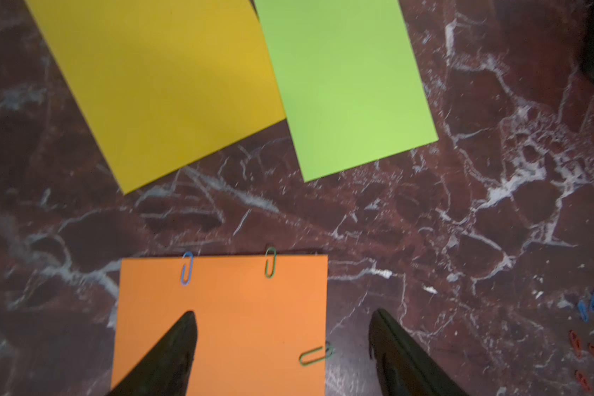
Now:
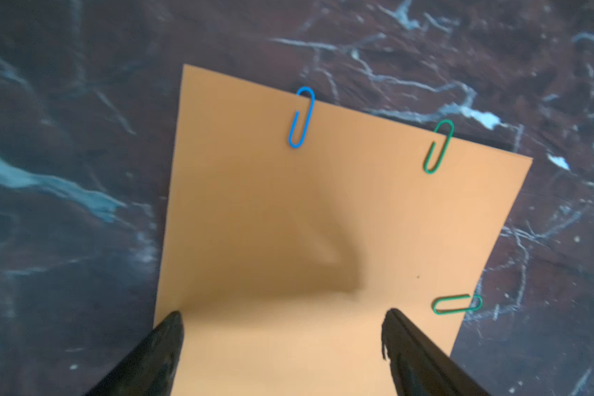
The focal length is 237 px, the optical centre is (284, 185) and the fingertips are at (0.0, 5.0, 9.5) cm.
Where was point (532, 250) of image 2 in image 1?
[430, 343]
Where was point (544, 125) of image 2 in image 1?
[416, 272]
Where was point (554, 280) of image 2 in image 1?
[451, 362]
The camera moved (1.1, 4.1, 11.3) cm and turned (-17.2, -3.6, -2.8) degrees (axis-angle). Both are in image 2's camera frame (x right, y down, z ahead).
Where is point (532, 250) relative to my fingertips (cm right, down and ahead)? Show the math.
Match in image 1: (430, 343)
Lens distortion: small
Corrected for the turn = (430, 343) rotated by (17.2, 3.6, 2.8) degrees = (423, 265)
Disparity in x = 423 - 532 = -109 px
Pixels from centre = 423 - 284 = 139 px
Depth = (focal length · move right - pixels from centre · move ahead) / disparity = (237 · 1.1 - 139 · 11.3) / (-109) = (260.7 - 1570.7) / (-109) = -1310 / (-109) = 12.0 cm
Right of the camera ≈ 12.6 cm
Down from the camera ≈ 3.1 cm
Offset = (right, down, depth) - fingertips = (12.6, 3.1, 12.0) - (0.0, 5.0, 9.5) = (12.6, -1.9, 2.5) cm
Between the fingers? no
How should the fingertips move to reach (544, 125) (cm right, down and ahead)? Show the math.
Match in image 1: (416, 272)
Lens distortion: small
Corrected for the turn = (416, 272) rotated by (17.2, 3.6, 2.8) degrees = (424, 205)
Disparity in x = 424 - 544 = -120 px
Pixels from centre = 424 - 284 = 140 px
Depth = (focal length · move right - pixels from centre · move ahead) / disparity = (237 · 1.1 - 140 · 11.3) / (-120) = (260.7 - 1582) / (-120) = -1321.3 / (-120) = 11.0 cm
Right of the camera ≈ 12.1 cm
Down from the camera ≈ -2.6 cm
Offset = (right, down, depth) - fingertips = (12.1, -2.6, 11.0) - (0.0, 5.0, 9.5) = (12.1, -7.6, 1.5) cm
Between the fingers? no
